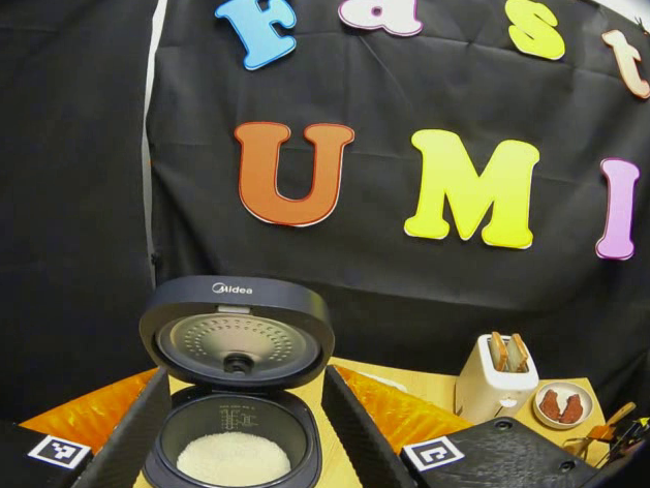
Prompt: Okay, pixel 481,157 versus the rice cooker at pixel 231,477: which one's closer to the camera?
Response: The rice cooker at pixel 231,477 is the nearer one.

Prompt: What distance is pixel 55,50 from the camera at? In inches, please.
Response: 19.7 inches or so.

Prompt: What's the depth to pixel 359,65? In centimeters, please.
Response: About 75.9 centimeters.

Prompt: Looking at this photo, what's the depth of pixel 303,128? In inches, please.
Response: Approximately 32.2 inches.

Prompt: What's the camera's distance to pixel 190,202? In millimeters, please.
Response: Its depth is about 884 millimeters.

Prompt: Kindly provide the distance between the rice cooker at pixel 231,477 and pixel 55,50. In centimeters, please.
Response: ~113.8 centimeters

